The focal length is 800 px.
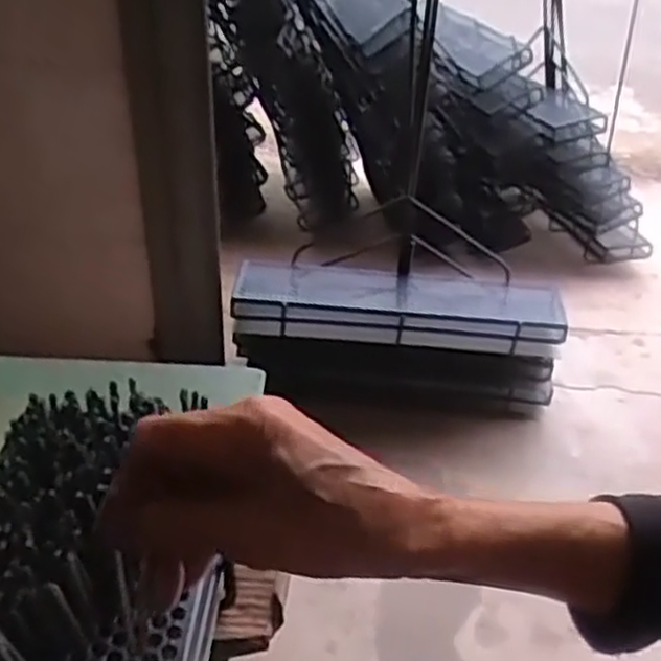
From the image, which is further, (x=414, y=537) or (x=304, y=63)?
(x=304, y=63)

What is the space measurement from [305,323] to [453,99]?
910 millimetres

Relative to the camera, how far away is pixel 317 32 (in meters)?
2.275

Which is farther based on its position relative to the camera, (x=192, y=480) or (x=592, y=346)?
(x=592, y=346)

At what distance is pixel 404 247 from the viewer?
1609 mm

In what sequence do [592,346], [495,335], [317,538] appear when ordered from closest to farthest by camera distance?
[317,538], [495,335], [592,346]

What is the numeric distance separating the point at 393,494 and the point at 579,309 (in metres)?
1.777

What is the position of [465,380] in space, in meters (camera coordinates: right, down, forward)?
(0.269, 0.099, 1.563)

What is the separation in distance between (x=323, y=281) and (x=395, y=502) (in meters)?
1.207

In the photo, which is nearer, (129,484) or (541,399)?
(129,484)

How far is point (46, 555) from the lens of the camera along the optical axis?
39.7 centimetres

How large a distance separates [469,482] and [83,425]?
1104 millimetres

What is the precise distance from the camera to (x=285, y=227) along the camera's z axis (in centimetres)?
257.5

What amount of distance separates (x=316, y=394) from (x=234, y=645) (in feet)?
3.687

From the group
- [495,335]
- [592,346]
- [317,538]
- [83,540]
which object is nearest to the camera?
[317,538]

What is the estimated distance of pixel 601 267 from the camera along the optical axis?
7.168 feet

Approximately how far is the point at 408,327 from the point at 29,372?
33.81 inches

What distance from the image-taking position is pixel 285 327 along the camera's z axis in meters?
1.506

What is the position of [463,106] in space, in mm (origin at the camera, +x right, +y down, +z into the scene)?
(345, -565, 2096)

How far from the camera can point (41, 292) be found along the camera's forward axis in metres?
1.547

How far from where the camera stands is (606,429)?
158.4cm

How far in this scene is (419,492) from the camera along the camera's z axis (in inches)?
12.85

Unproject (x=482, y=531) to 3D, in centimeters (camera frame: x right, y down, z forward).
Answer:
(6.4, 8.5, 32.6)
